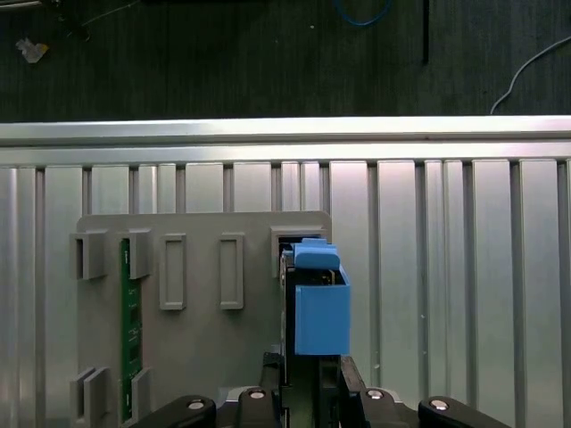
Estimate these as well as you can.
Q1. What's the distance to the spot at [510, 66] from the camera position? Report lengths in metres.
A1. Estimated at 1.147 m.

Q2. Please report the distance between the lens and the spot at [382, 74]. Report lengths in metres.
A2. I'd say 1.131 m.

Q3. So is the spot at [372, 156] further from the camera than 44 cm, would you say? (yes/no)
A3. No

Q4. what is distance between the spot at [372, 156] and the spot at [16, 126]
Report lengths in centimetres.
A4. 29.9 cm or so.

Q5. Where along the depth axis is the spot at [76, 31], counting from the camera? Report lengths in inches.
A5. I'd say 42.8 in.

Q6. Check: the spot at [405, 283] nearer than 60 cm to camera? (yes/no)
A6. Yes

